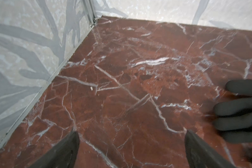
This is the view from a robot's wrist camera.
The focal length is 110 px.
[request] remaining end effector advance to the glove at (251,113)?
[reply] Around 58 mm to go.
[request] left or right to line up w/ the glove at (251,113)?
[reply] It's right for the glove at (251,113).
